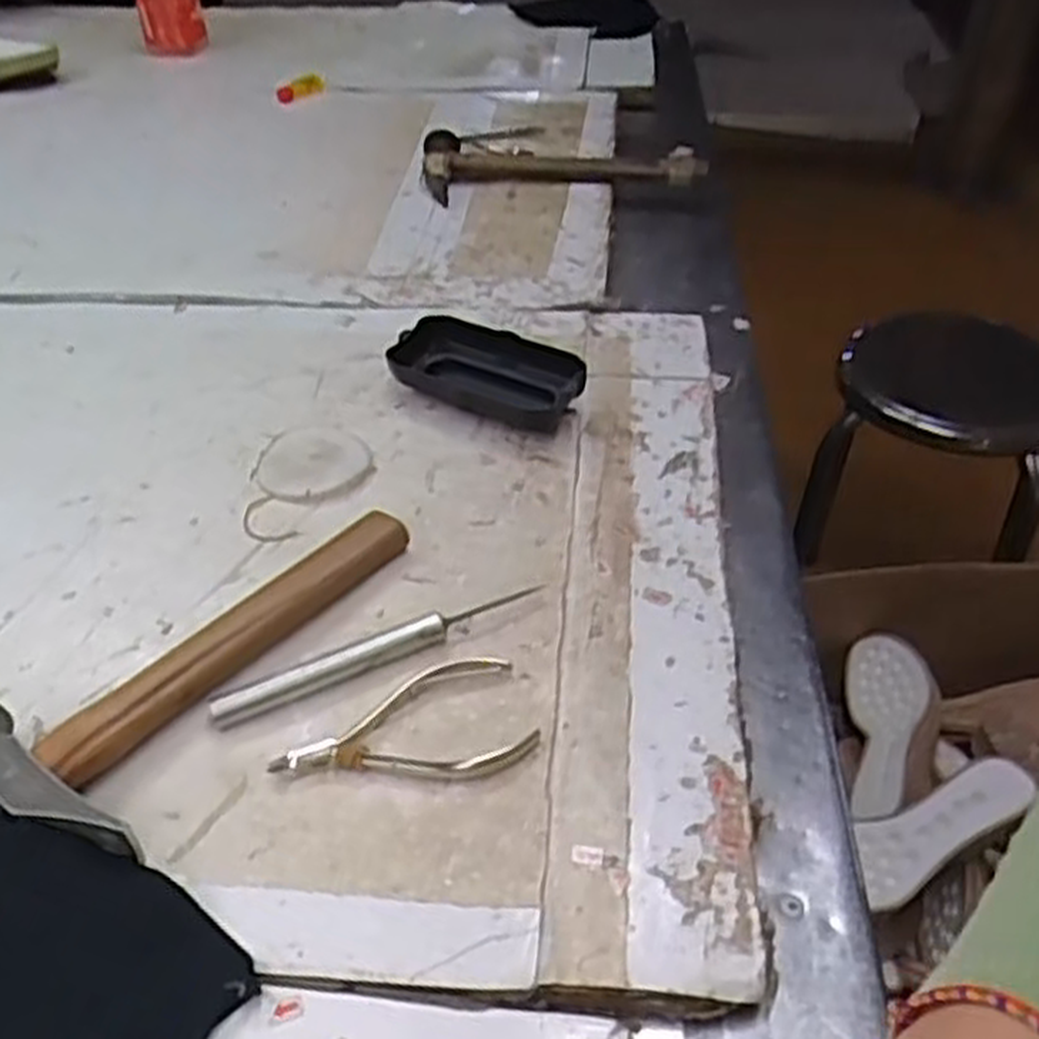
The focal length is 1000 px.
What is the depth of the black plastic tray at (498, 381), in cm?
56.6
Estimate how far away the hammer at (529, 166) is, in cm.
80.2
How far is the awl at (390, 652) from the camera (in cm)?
42.0
